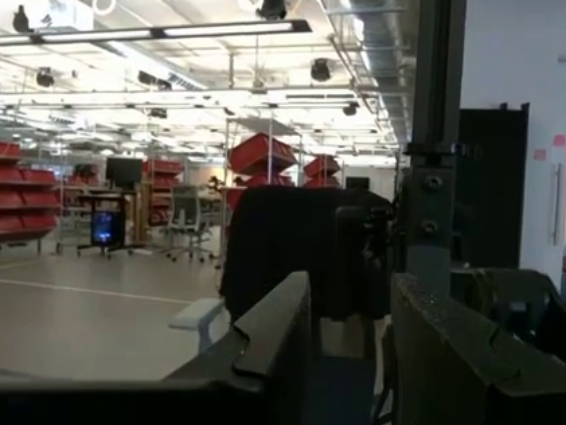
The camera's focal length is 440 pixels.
Report the depth value at the spot at (287, 105).
A. 9.8 feet B. 16.5 feet
B. 16.5 feet

depth of the spot at (344, 162)
A. 26.8 feet B. 15.8 feet
B. 15.8 feet

Give me the range from the camera to the spot at (22, 340).
A. 27.1 feet B. 17.1 feet C. 43.0 feet D. 10.8 feet
D. 10.8 feet

Let me know the depth of the spot at (274, 12).
A. 6.8 feet B. 13.3 feet C. 26.2 feet D. 51.7 feet
B. 13.3 feet

Which is more close to camera, the spot at (148, 168) or the spot at (542, 250)?
A. the spot at (542, 250) B. the spot at (148, 168)
A. the spot at (542, 250)

Report the depth value at the spot at (147, 203).
A. 17.8 feet B. 10.9 feet C. 4.1 feet D. 6.7 feet
A. 17.8 feet

Straight-line distance, the spot at (542, 250) to the spot at (148, 168)?
A. 27.2 feet B. 3.9 feet C. 7.4 feet D. 14.2 feet
D. 14.2 feet

